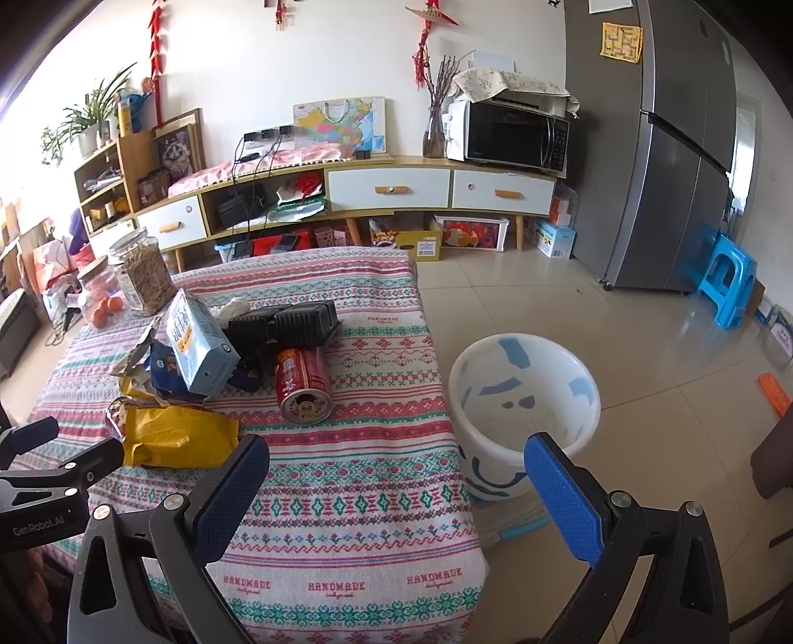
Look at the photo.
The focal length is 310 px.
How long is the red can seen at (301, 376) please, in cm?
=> 7.2 cm or so.
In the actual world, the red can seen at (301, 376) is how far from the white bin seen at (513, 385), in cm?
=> 31.8 cm
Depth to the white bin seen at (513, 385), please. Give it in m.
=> The camera is 0.436 m from the white bin seen at (513, 385).
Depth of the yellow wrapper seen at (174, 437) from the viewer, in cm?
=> It's roughly 20.3 cm from the lens.
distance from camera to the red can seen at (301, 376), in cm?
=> Maybe 25.0 cm.
